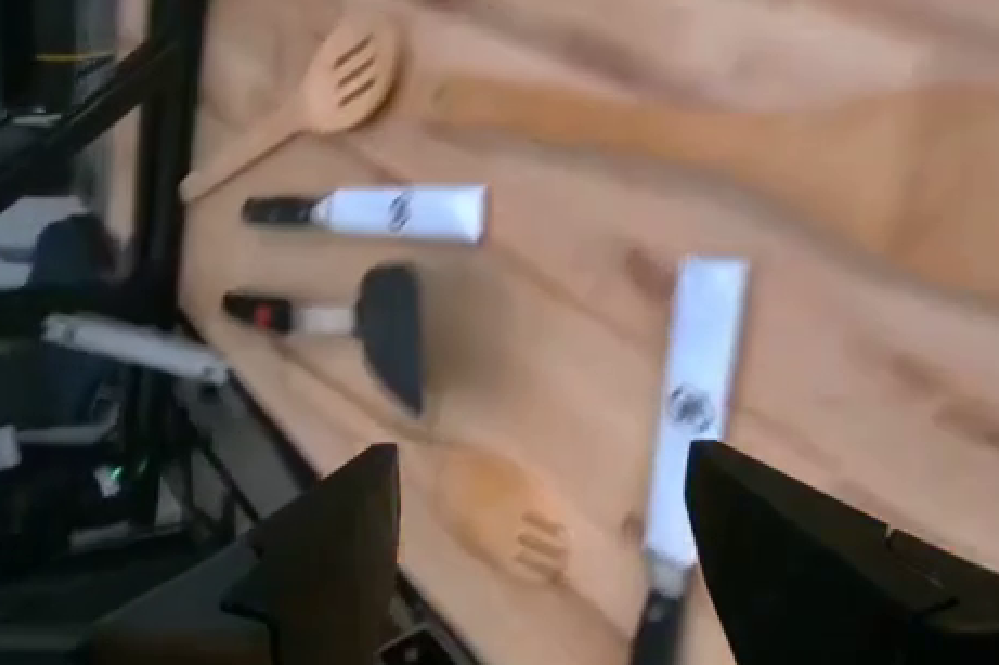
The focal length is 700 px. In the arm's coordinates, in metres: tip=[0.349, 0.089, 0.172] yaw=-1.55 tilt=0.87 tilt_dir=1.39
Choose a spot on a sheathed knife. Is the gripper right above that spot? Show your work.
Sheathed knife: at (683, 416)
Going straight down, the gripper lands at: (942, 333)
Gap right in the image ≈ -0.083 m
Gap up in the image ≈ -0.044 m
Image right, in the arm's axes = (cos(yaw), sin(yaw)) = (cos(-1.55), sin(-1.55)) = (0.021, -1.000)
Image up, in the arm's axes = (-sin(yaw), cos(yaw)) = (1.000, 0.021)
Move = gap right · image right + gap up · image up = -0.083 · (0.021, -1.000) + (-0.044) · (1.000, 0.021) = (-0.046, 0.082) m
Target = tip + move = (0.349, 0.089) + (-0.046, 0.082) = (0.303, 0.171) m
Distance to move = √((-0.046)² + 0.082²) = 0.094 m
Lined up (within 0.02 m)? 0.094 ≥ 0.02, so no
